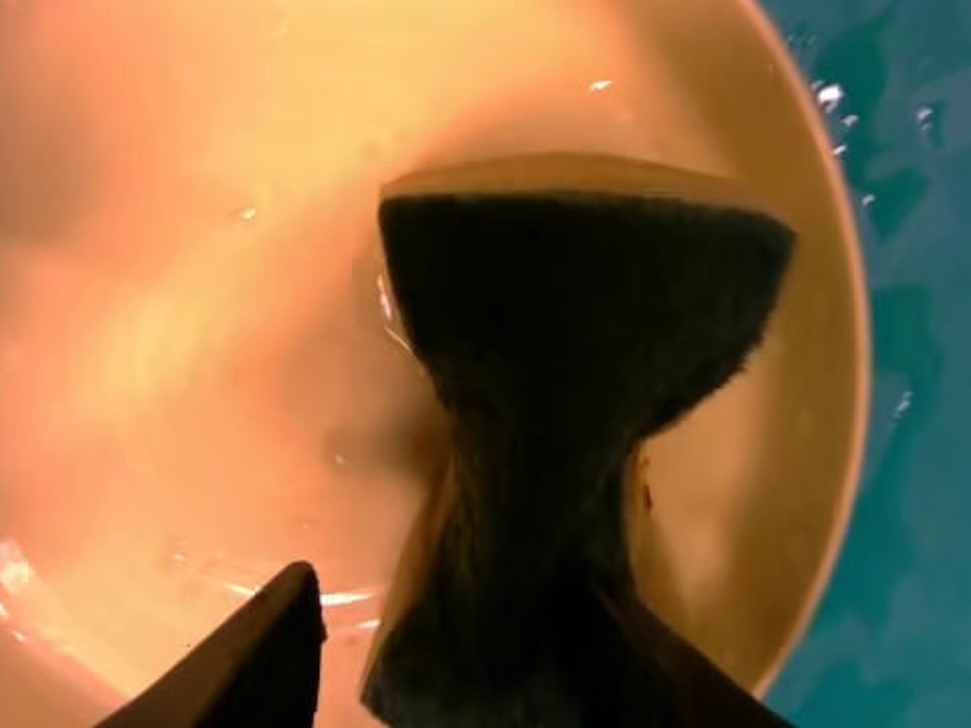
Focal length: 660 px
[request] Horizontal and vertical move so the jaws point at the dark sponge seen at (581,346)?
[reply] To face the dark sponge seen at (581,346) head-on, the hand should translate 0.7 inches to the right and 1.5 inches up.
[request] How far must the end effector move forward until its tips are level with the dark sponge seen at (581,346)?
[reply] Only counting the approach direction, the dark sponge seen at (581,346) is forward of the fingertip plane by 0.2 inches.
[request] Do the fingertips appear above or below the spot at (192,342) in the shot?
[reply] In the shot, the fingertips are below the spot at (192,342).
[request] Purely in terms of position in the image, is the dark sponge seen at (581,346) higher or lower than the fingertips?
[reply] The dark sponge seen at (581,346) is higher in the image.
